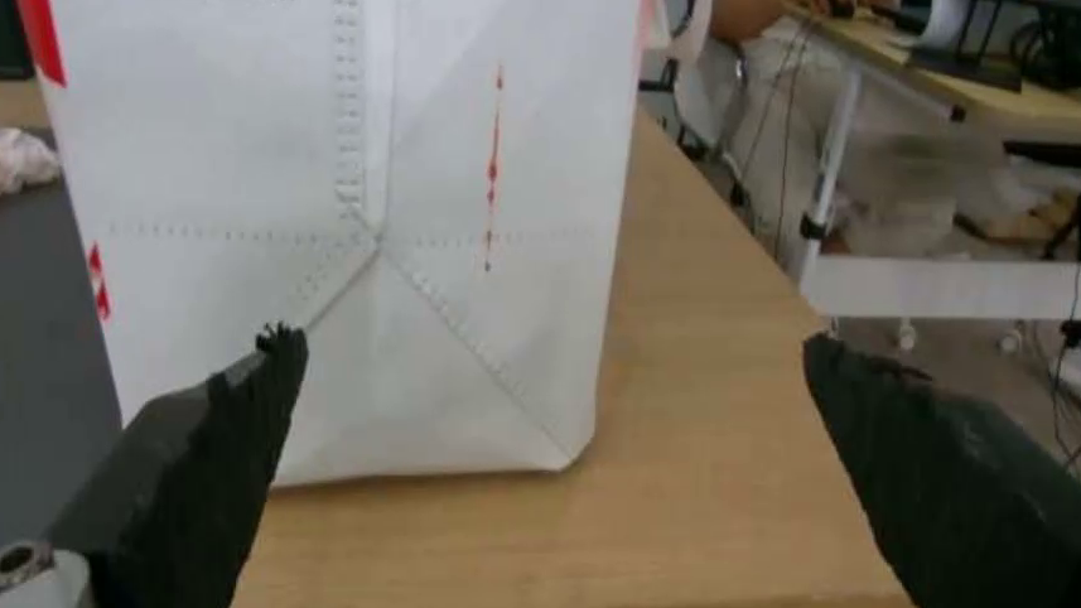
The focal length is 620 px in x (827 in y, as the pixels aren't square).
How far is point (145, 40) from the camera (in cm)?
19.6
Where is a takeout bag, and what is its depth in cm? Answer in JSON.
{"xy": [342, 115], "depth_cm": 21.2}
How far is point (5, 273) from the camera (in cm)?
39.1
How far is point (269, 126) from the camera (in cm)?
21.0
